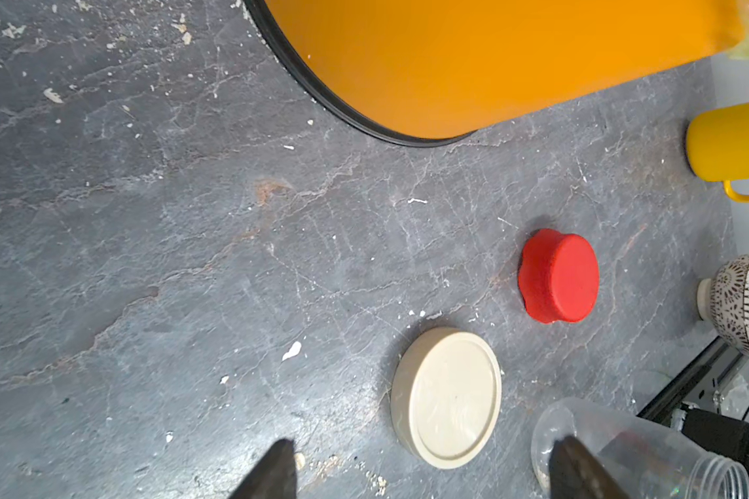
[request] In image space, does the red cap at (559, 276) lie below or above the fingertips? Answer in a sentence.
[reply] The red cap at (559, 276) appears above the fingertips in the 2D image.
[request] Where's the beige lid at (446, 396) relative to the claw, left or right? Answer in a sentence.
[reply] The beige lid at (446, 396) is positioned to the gripper's right.
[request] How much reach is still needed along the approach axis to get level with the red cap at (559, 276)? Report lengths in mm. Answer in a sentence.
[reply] For the fingertips to be even with the red cap at (559, 276), the arm must advance 213 millimetres.
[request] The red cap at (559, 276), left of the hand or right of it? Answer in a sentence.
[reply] Measured against the claw, the red cap at (559, 276) lies right.
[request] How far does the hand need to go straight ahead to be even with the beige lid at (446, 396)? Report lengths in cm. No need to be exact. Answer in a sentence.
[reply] The fingertips would draw even with the beige lid at (446, 396) after a forward move of 13 centimetres.
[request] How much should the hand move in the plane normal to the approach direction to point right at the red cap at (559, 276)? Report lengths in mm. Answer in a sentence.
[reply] To line the gripper up with the red cap at (559, 276) in its own frame, it should move 103 millimetres right and 111 millimetres down.
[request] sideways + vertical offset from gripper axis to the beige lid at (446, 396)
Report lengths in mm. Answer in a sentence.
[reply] To line the gripper up with the beige lid at (446, 396) in its own frame, it should move 14 millimetres right and 141 millimetres down.
